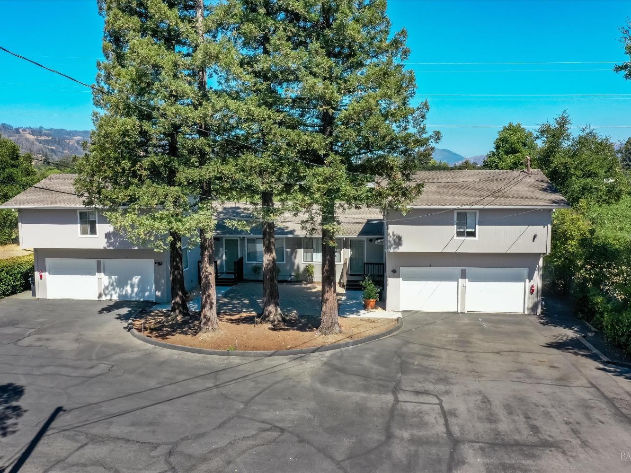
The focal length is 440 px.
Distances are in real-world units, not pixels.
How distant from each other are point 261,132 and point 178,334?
8.12 meters

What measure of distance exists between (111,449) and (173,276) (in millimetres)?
9984

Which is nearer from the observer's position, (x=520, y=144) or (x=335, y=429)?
(x=335, y=429)

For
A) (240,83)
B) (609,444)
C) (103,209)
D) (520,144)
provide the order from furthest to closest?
(520,144), (103,209), (240,83), (609,444)

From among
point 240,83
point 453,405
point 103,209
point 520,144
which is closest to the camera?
point 453,405

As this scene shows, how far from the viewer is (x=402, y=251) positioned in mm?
19327

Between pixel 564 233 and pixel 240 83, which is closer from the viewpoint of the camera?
pixel 240 83

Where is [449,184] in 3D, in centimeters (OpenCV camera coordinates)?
(631, -245, 2097)

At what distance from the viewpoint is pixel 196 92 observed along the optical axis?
547 inches

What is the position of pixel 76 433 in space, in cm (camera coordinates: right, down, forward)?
(-521, 429, 947)

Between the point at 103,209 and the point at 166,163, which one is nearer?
the point at 166,163

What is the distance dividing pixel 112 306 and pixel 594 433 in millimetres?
19098

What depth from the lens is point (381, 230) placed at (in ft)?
83.2

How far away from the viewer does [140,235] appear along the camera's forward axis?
14.1m

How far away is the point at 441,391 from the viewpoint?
11678mm

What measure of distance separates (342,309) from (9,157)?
125 feet

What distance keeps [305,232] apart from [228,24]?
13209mm

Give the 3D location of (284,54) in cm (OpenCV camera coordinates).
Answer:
(-96, -557, 1344)

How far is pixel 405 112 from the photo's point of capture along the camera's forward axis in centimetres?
1400

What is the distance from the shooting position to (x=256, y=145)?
1480 centimetres

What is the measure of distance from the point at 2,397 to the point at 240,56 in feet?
40.0

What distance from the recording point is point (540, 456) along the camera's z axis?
8.67 metres

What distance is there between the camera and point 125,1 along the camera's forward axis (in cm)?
1421
